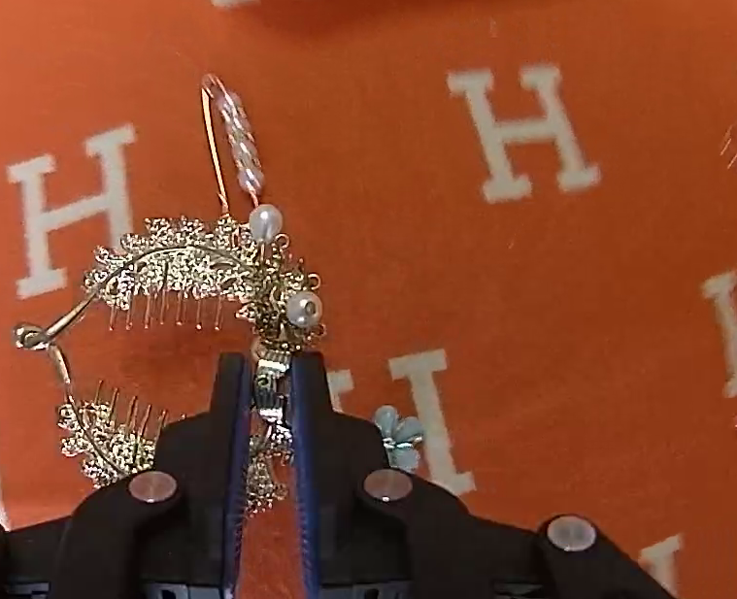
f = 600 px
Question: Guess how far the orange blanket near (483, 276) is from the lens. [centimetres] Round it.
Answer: Around 18 cm.

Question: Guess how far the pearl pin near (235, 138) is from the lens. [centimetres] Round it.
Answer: Around 18 cm.

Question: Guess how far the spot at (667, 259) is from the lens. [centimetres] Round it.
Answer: Around 19 cm.

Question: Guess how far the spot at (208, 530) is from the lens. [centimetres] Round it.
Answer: Around 7 cm.

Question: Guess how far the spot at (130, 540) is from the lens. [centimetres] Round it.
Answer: Around 7 cm.

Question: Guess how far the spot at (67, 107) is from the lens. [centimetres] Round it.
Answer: Around 17 cm.

